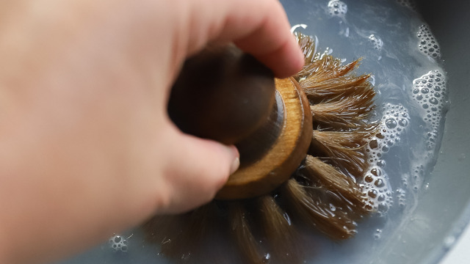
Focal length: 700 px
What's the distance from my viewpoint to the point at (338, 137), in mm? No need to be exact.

258

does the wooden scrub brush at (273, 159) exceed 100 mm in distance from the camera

Yes.

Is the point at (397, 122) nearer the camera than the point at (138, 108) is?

No.

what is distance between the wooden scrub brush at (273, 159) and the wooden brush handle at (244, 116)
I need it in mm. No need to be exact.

30

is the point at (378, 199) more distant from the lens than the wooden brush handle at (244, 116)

Yes.

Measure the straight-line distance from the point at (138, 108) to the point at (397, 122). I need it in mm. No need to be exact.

120

